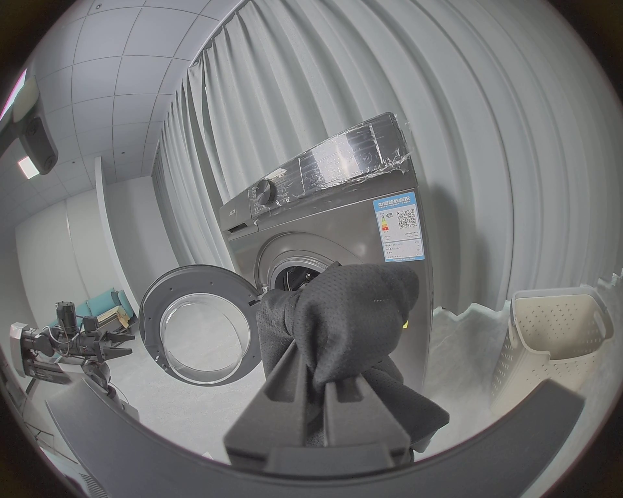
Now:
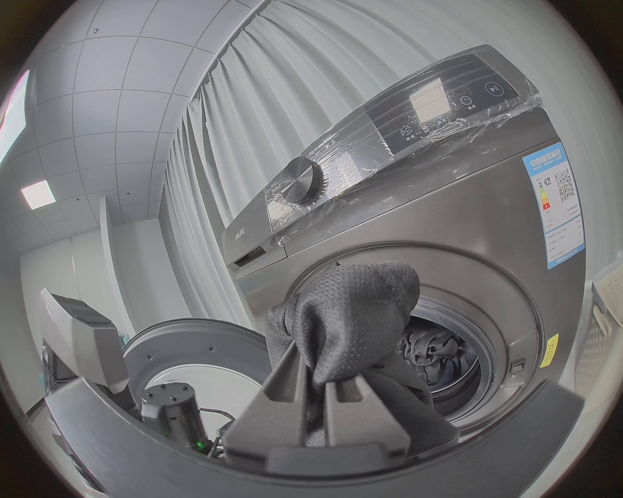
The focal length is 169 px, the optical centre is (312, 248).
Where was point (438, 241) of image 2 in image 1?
[325, 235]
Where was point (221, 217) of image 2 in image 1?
[216, 183]
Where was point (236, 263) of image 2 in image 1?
[229, 230]
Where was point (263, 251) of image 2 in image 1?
[246, 225]
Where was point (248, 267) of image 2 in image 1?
[236, 233]
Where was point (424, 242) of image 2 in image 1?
[319, 234]
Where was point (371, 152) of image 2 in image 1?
[297, 187]
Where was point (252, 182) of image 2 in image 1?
[245, 153]
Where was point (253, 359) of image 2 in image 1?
[237, 292]
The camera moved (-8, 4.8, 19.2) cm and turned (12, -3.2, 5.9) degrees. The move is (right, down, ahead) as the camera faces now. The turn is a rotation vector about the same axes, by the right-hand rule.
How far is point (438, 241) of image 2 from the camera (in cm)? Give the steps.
In image 1: (325, 235)
Lens distortion: too large to triangulate
Depth by eye ≈ 14.4 cm
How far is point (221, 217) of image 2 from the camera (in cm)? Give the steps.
In image 1: (216, 183)
Lens distortion: too large to triangulate
Depth by eye ≈ 131.2 cm
